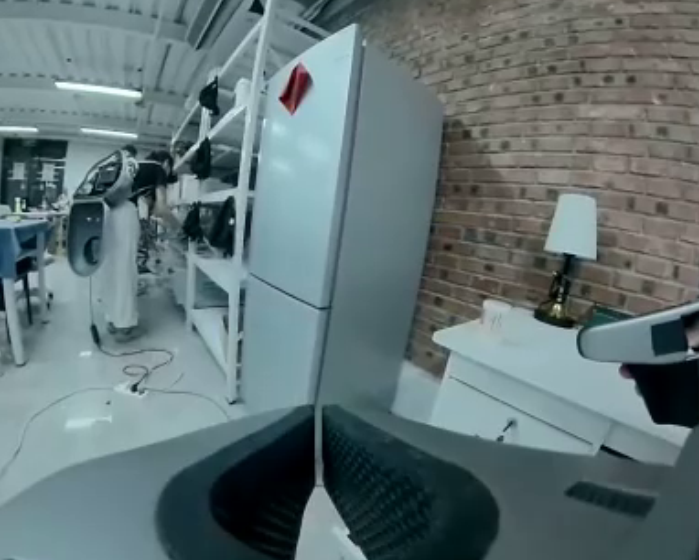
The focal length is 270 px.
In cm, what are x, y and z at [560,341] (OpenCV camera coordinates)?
(55.2, 15.9, 63.4)

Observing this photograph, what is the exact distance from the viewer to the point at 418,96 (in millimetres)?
951

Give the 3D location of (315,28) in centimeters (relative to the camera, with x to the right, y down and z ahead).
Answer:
(-14.4, -135.4, 116.3)

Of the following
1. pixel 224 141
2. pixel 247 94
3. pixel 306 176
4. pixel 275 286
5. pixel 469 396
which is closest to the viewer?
pixel 469 396

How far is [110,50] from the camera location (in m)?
2.122

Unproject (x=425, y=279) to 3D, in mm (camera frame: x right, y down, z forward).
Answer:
(357, -4, 1288)

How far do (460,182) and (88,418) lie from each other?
6.678 ft

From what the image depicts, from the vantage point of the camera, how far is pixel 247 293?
119.9 cm

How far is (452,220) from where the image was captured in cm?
118.4

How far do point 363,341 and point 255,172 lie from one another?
34.65 inches

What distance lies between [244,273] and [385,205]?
28.15 inches

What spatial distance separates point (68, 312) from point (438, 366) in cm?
290.3

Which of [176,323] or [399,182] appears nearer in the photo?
[399,182]

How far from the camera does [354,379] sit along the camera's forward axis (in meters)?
1.057

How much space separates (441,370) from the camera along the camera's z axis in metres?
1.211

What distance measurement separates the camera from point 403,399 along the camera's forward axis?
1.314 metres

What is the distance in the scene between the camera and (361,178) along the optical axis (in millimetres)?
836

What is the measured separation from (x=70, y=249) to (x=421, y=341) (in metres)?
2.118

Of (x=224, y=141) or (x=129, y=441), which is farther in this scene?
(x=224, y=141)

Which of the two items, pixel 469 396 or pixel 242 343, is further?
pixel 242 343

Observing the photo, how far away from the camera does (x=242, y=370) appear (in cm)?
128.6

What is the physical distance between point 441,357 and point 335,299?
63.9 centimetres

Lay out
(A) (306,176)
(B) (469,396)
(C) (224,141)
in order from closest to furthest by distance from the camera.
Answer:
(B) (469,396)
(A) (306,176)
(C) (224,141)
